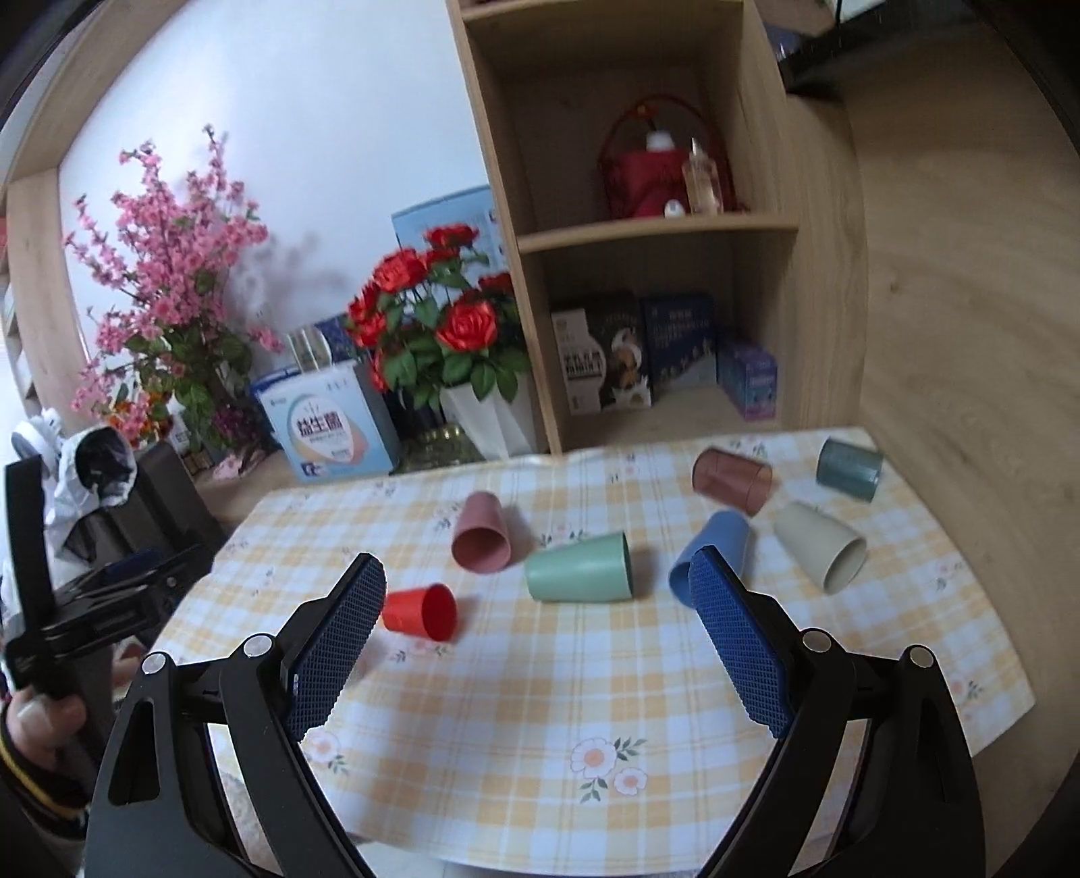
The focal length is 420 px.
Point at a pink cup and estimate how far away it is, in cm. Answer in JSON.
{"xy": [478, 517], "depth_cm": 48.9}
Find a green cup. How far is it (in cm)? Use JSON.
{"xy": [590, 571], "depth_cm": 39.3}
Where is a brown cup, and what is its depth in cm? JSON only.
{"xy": [733, 479], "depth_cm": 46.9}
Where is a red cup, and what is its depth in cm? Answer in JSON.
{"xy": [418, 611], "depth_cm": 38.5}
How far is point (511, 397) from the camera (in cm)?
56.4
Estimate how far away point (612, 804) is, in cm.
23.1
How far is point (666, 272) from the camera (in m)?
0.811
